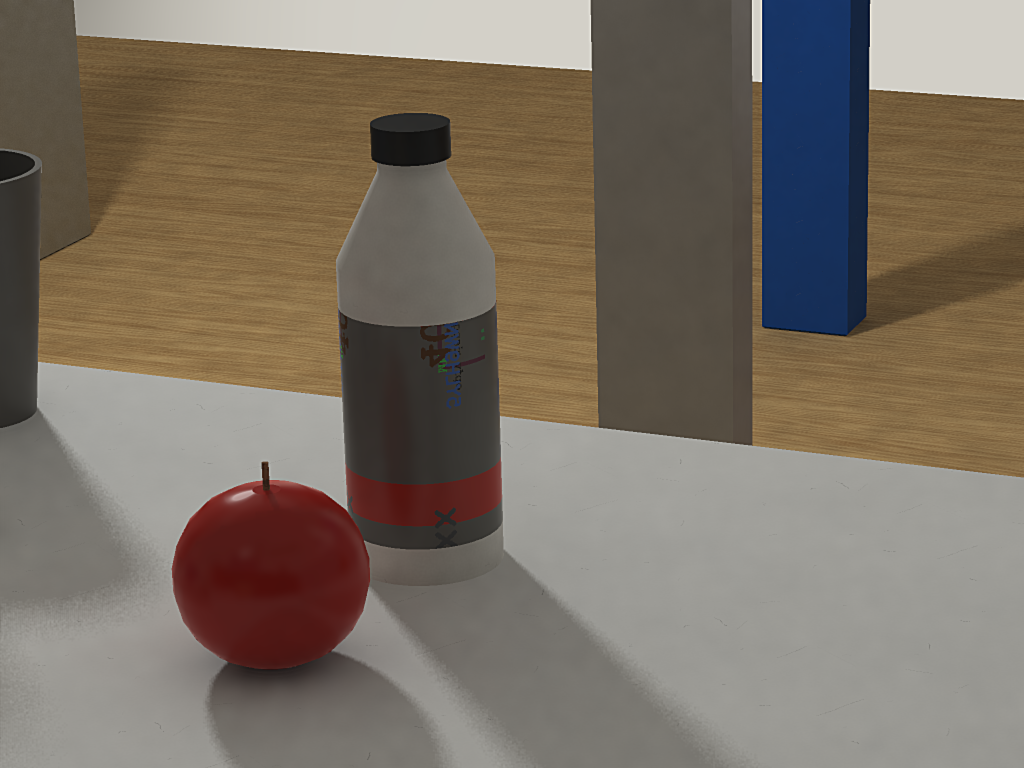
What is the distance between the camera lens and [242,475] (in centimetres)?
125.5

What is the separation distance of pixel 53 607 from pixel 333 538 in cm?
14.1

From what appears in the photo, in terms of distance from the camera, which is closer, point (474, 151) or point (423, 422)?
point (423, 422)

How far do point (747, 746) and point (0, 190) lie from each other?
460 millimetres

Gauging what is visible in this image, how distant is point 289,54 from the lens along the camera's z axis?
6244 millimetres

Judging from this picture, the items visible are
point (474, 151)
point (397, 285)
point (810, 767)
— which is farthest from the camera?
point (474, 151)

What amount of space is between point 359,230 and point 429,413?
0.073m

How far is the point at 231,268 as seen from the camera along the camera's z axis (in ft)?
15.570

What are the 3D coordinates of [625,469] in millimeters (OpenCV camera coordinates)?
(48, 36, 1250)

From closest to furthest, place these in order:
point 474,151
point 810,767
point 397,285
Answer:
1. point 810,767
2. point 397,285
3. point 474,151

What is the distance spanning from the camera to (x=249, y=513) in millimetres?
1040

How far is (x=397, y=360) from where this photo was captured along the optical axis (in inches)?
43.57

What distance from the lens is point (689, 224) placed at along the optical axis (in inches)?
117.91

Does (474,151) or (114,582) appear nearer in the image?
(114,582)

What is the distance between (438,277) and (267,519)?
12.0 cm

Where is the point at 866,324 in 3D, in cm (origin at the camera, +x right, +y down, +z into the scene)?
(52.2, -8.8, 437.9)

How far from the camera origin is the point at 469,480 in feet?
3.700

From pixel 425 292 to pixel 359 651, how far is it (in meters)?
0.134

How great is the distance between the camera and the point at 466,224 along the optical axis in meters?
1.110

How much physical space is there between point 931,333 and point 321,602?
132.50 inches

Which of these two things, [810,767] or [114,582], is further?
[114,582]

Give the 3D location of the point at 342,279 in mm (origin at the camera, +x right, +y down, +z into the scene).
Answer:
(-63, -39, 1114)

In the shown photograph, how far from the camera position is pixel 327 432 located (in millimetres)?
1304
